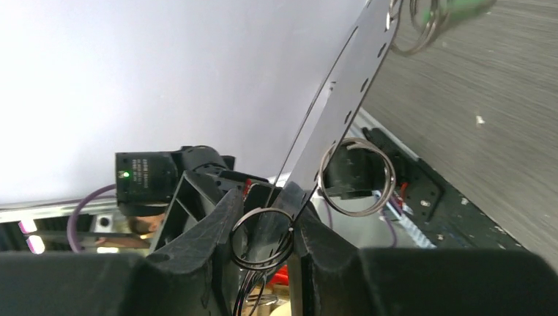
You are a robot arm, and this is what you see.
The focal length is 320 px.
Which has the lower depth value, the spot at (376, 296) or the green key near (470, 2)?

spot at (376, 296)

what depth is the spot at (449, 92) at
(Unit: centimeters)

44.2

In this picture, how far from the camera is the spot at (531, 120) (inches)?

13.5

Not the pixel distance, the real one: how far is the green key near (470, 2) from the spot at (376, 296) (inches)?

19.0

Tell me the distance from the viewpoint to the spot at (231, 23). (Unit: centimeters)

64.4

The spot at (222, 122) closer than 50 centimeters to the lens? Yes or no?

No.

